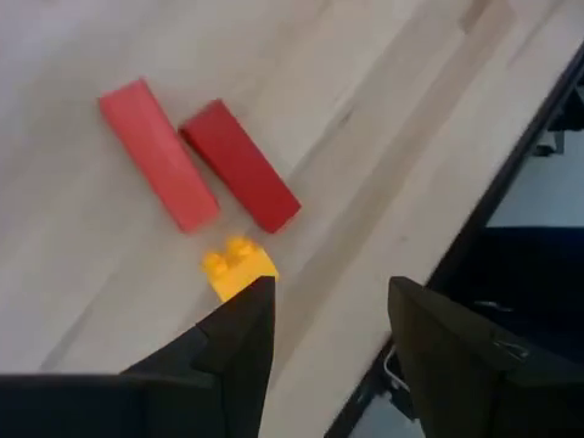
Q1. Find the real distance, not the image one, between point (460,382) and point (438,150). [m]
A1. Taking depth into account, point (460,382) and point (438,150) are 0.244 meters apart.

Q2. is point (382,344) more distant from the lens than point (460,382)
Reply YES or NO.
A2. YES

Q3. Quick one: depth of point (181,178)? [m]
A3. Looking through the camera, point (181,178) is about 0.197 meters away.

